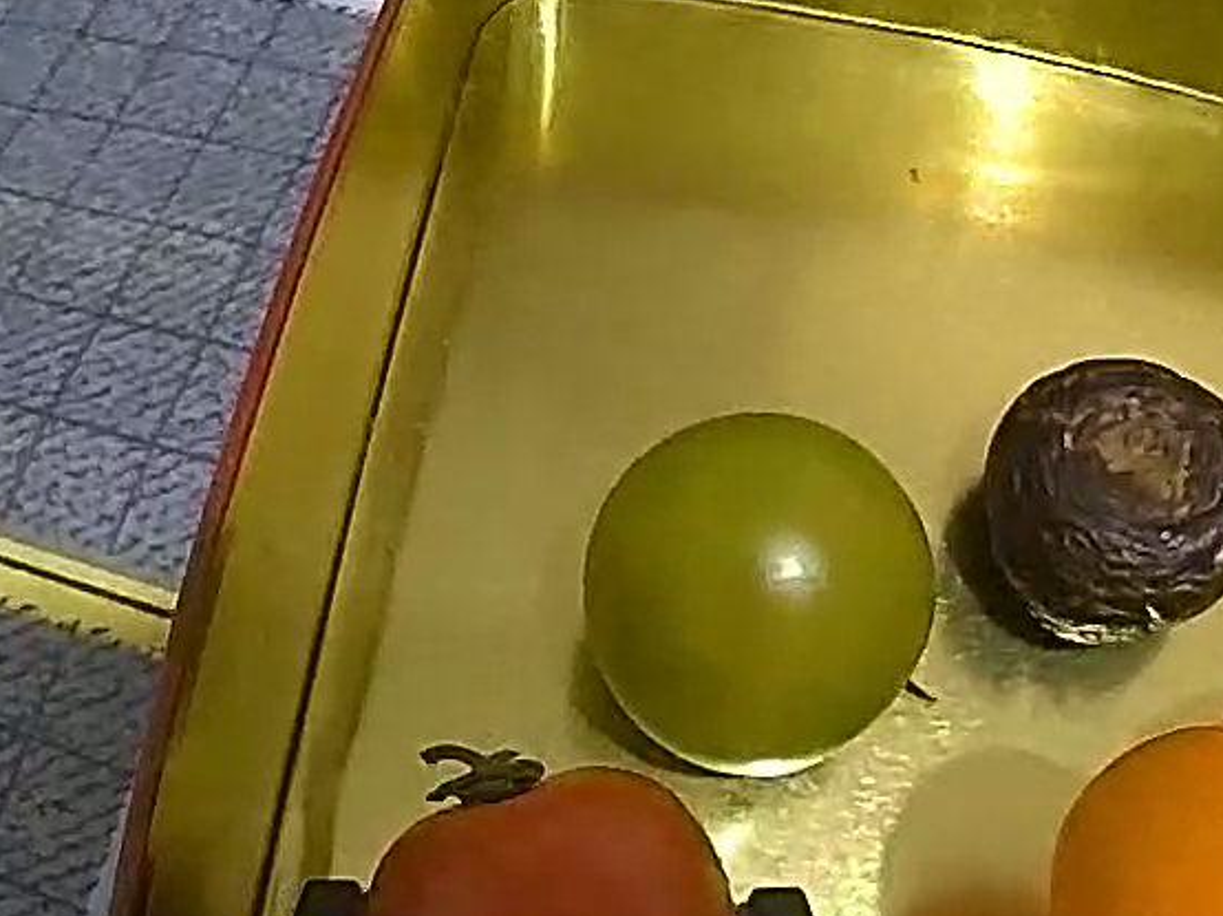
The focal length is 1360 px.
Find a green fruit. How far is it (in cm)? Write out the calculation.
Pixel: (758, 590)
Edges: (624, 720), (882, 463)
Apparent size = √((882 - 624)² + (720 - 463)²) = 364 px
Real size ≈ 3.7 cm
Distance from the camera = focal length × real size / apparent size = 1360 × 3.7 / 364 = 13.8 cm
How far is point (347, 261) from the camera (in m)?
0.137
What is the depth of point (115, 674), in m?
0.156
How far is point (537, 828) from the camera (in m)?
0.104
